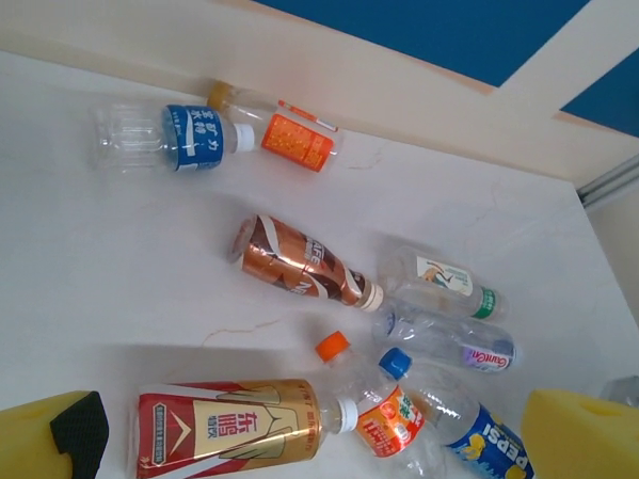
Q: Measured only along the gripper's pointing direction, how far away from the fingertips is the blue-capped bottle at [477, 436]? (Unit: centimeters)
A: 21.0
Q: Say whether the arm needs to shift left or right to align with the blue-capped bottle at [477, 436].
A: right
